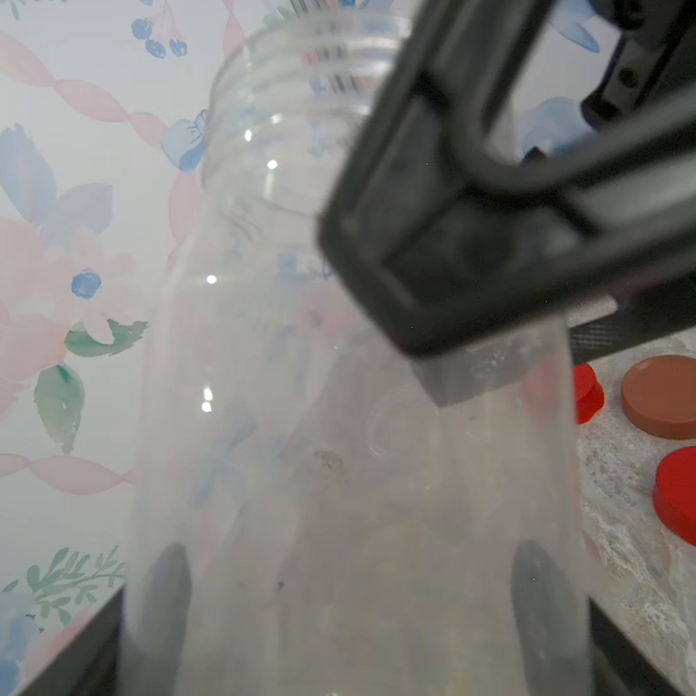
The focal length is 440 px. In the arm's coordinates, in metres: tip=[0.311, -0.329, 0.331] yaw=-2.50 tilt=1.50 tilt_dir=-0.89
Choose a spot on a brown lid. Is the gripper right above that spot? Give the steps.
Brown lid: at (676, 398)
Spot straight below the gripper: (351, 561)
Error right in the picture ~ 0.185 m
Error up in the picture ~ 0.250 m
Picture right, in the arm's axes = (cos(yaw), sin(yaw)) = (cos(-2.50), sin(-2.50)) = (-0.801, -0.598)
Picture up, in the arm's axes = (-sin(yaw), cos(yaw)) = (0.598, -0.801)
Move = error right * picture right + error up * picture up = 0.185 * (-0.801, -0.598) + 0.250 * (0.598, -0.801) = (0.001, -0.311) m
Goal = tip + move = (0.311, -0.329) + (0.001, -0.311) = (0.312, -0.640) m
Distance to move = sqrt(0.001**2 + (-0.311)**2) = 0.311 m
Lined up (within 0.02 m)? 0.311 >= 0.02, so no
